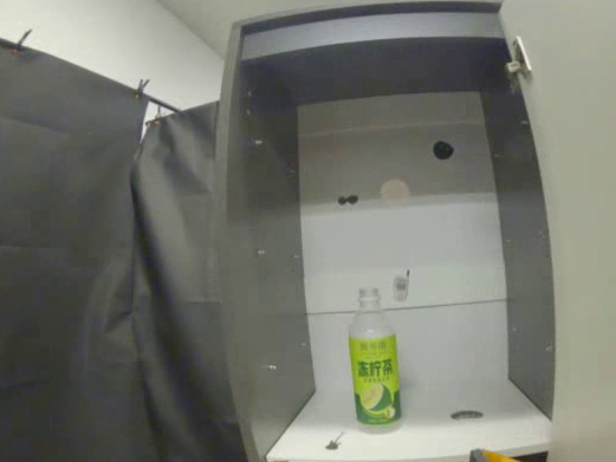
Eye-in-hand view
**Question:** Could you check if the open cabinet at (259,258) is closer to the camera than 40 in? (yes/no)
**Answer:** yes

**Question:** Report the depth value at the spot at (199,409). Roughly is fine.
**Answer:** 37 in

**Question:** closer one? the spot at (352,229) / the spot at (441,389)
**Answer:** the spot at (441,389)

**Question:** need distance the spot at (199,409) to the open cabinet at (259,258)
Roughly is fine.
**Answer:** 30 in

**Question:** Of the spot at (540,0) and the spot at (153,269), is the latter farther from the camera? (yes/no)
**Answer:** yes

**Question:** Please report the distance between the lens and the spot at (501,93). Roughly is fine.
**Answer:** 19 in

